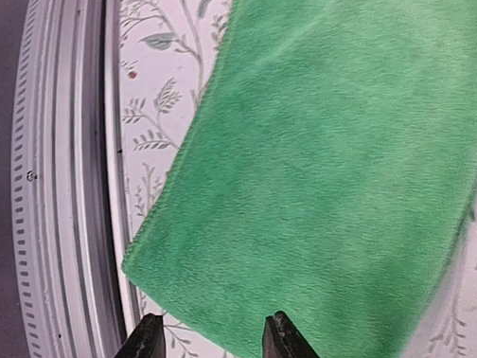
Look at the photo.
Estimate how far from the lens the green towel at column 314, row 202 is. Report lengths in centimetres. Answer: Approximately 14.8 cm.
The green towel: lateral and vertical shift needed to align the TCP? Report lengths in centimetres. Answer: 4.9 cm to the right and 0.7 cm up, then it's aligned.
